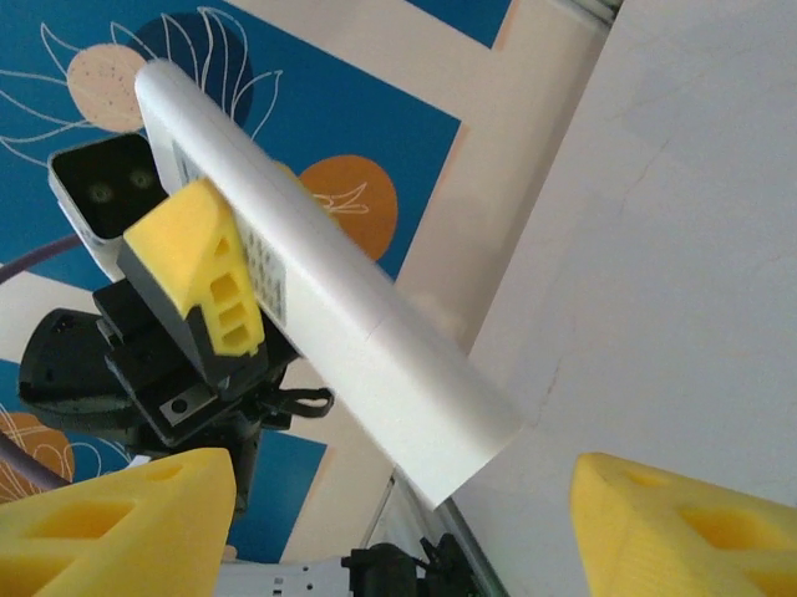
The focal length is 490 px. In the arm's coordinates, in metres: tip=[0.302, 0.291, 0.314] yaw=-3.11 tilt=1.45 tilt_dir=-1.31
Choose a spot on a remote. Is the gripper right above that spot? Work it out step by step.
Remote: at (338, 311)
Where the gripper would land: right of the picture
Offset right in the picture ≈ -0.005 m
Offset up in the picture ≈ 0.042 m
Picture right, in the arm's axes = (cos(yaw), sin(yaw)) = (cos(-3.11), sin(-3.11)) = (-1.000, -0.032)
Picture up, in the arm's axes = (-sin(yaw), cos(yaw)) = (0.032, -1.000)
Move = offset right × picture right + offset up × picture up = -0.005 × (-1.000, -0.032) + 0.042 × (0.032, -1.000) = (0.006, -0.042) m
New position = tip + move = (0.302, 0.291) + (0.006, -0.042) = (0.308, 0.249) m
Distance to move = √(0.006² + (-0.042)²) = 0.042 m
Lined up (within 0.02 m)? 0.042 ≥ 0.02, so no
